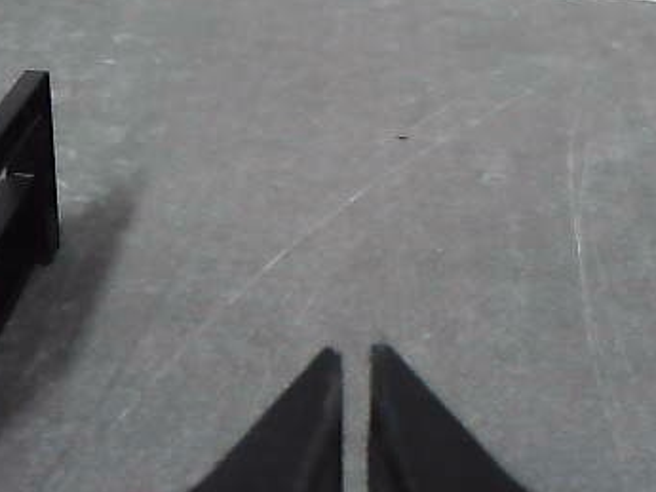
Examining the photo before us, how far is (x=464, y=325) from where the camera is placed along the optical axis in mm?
340

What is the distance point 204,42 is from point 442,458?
1.573 feet

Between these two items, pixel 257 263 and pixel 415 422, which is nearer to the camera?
pixel 415 422

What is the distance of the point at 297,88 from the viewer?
1.637 ft

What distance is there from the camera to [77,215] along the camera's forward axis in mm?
371

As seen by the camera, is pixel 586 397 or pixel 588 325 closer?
pixel 586 397

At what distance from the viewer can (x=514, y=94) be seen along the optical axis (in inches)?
20.78

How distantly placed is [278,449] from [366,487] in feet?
0.619

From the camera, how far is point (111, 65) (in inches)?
19.43

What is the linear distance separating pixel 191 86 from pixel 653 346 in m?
0.282

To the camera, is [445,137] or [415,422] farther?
[445,137]

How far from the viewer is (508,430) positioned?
0.298 metres

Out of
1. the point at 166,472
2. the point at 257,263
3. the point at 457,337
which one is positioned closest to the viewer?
the point at 166,472

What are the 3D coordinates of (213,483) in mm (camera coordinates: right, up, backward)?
(-11, -23, -87)

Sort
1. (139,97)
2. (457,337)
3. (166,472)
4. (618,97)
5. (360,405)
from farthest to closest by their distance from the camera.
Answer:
(618,97), (139,97), (457,337), (360,405), (166,472)

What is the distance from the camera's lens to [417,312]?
34.3cm

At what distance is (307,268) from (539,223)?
0.401ft

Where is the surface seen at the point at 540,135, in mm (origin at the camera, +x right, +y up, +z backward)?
(122, 63, -484)

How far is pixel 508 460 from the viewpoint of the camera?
288 mm

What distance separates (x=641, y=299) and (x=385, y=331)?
0.386 ft

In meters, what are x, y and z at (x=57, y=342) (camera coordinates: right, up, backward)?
(-0.095, -0.034, -0.309)

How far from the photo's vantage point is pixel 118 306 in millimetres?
328

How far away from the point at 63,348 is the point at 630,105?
1.263ft
